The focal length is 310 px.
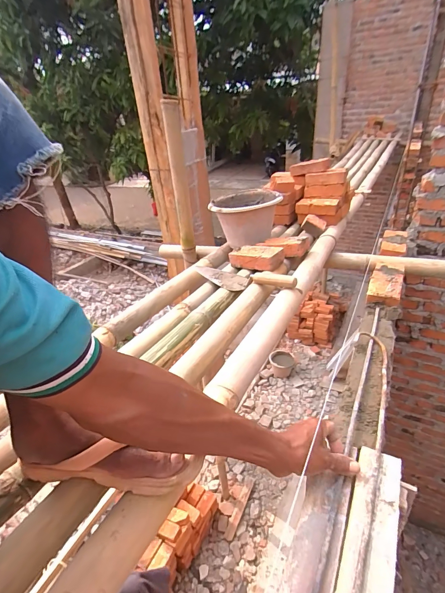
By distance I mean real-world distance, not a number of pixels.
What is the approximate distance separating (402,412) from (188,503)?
140.2 centimetres

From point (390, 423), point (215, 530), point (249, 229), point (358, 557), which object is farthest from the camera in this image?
point (215, 530)

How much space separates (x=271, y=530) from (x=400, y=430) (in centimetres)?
110.3

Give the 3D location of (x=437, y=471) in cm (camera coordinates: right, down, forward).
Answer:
(121.2, 98.6, 171.4)

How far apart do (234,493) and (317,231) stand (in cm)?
201.8

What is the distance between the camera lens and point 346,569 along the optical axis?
0.36m

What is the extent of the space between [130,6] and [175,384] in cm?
150.9

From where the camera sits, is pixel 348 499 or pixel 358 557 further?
pixel 348 499

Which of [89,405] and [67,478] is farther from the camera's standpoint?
[67,478]

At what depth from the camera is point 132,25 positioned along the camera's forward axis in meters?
1.22

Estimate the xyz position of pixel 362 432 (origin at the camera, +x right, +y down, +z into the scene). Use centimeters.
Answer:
(23.7, 23.1, 51.8)

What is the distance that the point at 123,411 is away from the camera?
0.30m

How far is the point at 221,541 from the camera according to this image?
202.3 cm

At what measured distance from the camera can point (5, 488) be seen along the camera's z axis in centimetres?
42.9

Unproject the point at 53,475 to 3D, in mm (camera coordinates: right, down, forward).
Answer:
(-222, 236, 411)

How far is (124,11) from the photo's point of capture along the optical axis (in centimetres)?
122.4

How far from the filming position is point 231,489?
2.26 metres

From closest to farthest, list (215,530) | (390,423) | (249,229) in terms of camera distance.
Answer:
(249,229) < (390,423) < (215,530)

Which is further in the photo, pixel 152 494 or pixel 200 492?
pixel 200 492

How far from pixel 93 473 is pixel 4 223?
312 mm

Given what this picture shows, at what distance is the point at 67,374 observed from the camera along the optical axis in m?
0.24

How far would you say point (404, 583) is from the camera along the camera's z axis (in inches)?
69.92

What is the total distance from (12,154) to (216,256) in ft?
2.70
